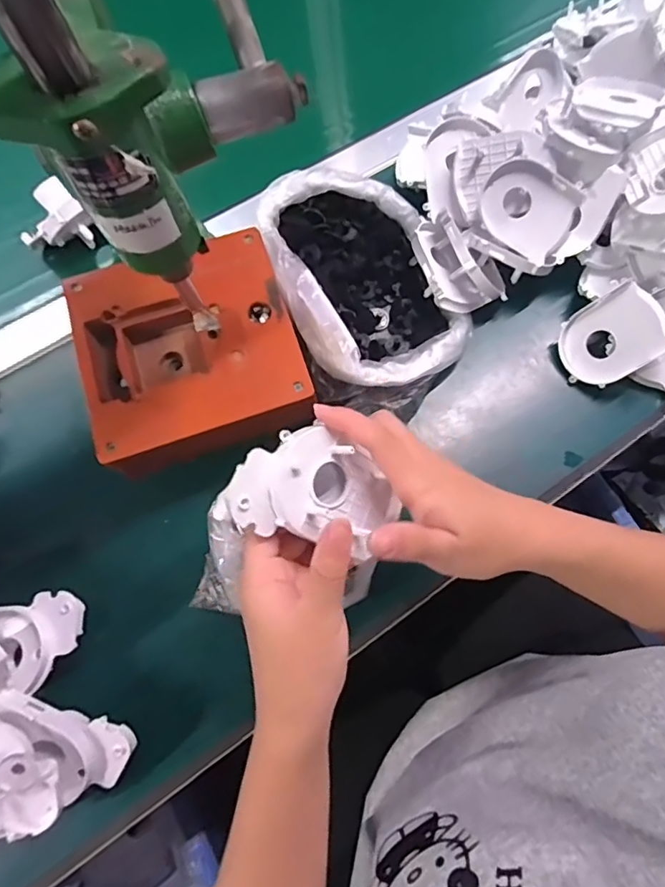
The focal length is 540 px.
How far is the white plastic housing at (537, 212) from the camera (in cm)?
45.4
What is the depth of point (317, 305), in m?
0.43
